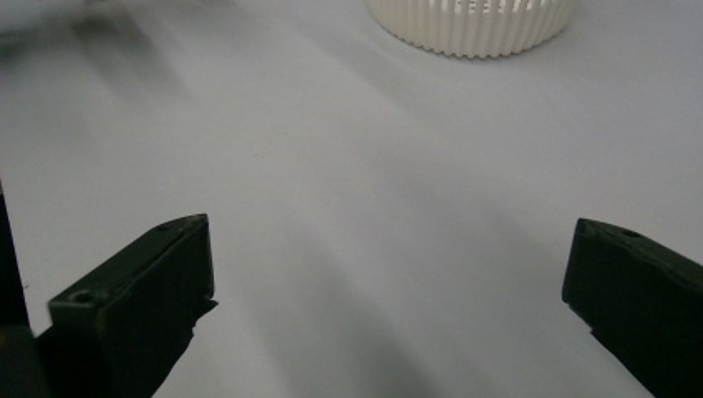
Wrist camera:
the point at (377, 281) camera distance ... 6.1 inches
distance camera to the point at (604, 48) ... 8.5 inches
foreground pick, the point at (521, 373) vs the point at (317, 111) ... the point at (521, 373)
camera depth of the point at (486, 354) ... 5.3 inches
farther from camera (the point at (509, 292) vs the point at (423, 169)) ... the point at (423, 169)
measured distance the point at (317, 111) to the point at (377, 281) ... 4.4 inches
